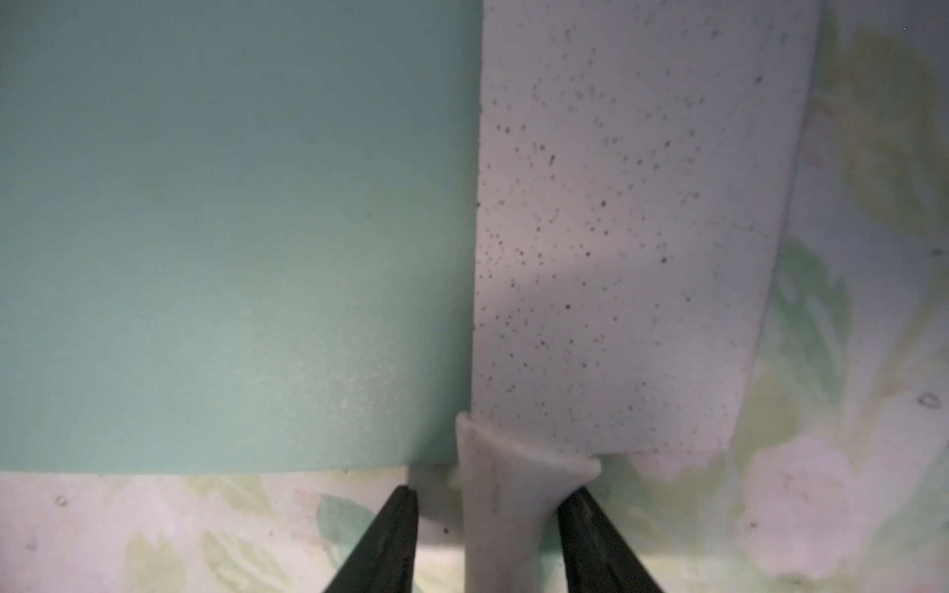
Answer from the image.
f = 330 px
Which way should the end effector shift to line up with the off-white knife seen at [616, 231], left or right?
Right.

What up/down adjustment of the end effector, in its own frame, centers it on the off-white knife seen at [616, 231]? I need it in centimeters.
Up: 6.7cm.

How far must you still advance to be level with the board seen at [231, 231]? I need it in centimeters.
About 1.6cm.

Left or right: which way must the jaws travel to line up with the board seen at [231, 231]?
Left.

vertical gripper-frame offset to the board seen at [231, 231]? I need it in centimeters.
Up: 6.7cm.

